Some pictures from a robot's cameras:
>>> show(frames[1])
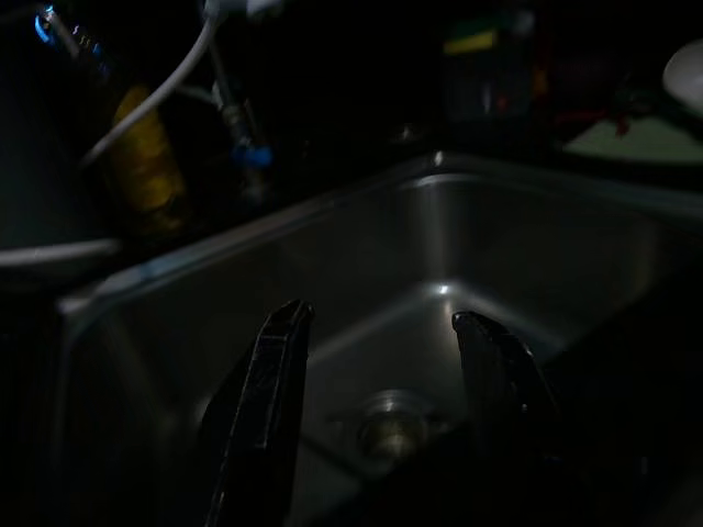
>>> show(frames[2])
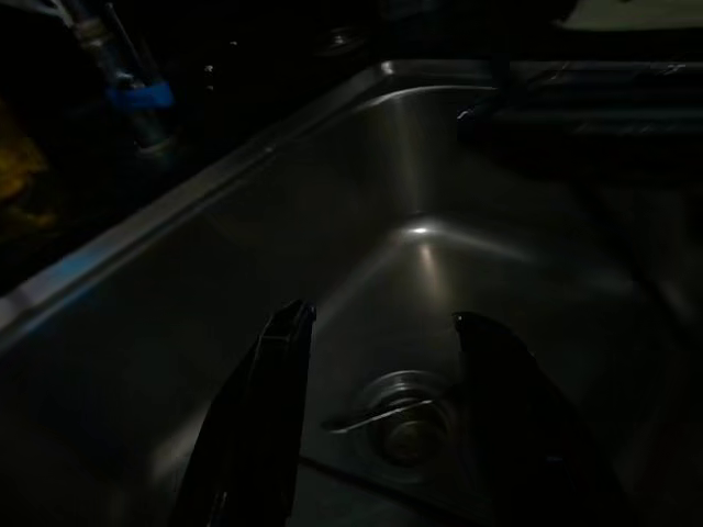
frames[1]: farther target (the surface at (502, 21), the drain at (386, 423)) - the surface at (502, 21)
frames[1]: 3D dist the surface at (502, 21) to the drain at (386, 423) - 60 centimeters
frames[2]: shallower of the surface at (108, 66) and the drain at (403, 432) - the surface at (108, 66)
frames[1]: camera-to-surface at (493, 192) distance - 54 centimeters
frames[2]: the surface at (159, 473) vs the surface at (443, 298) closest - the surface at (159, 473)
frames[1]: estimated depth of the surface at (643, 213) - 40 centimeters
